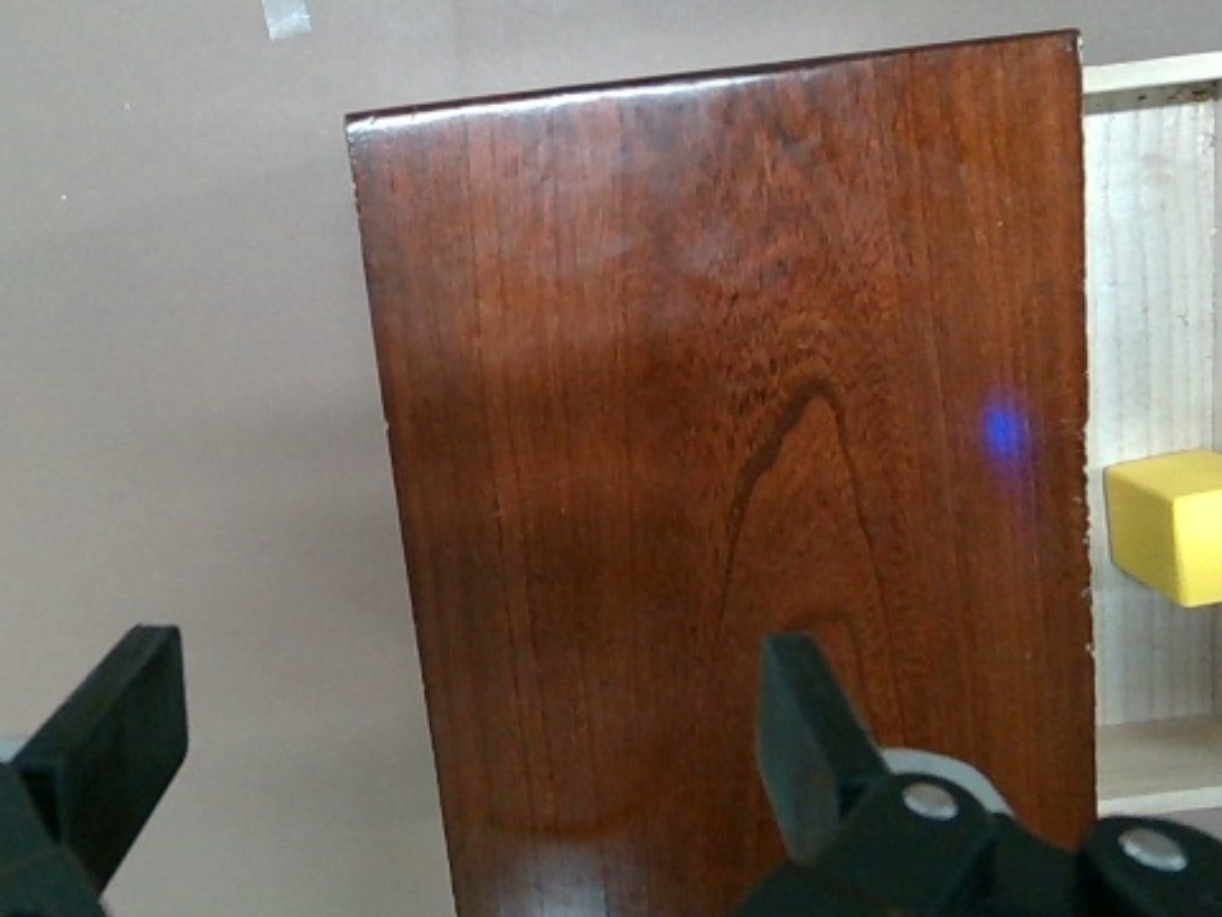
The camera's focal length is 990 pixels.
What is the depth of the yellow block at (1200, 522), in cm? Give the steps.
True span ~ 6.8 cm
Endpoints: (1193, 450), (1208, 602)
Span in pixels = sqrt((1208 - 1193)**2 + (602 - 450)**2) = 153 px
Depth = focal length * true span / span in pixels = 990 * 6.8 / 153 = 44.0 cm
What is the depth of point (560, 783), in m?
0.385
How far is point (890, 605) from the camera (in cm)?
36.9
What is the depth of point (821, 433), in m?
0.359
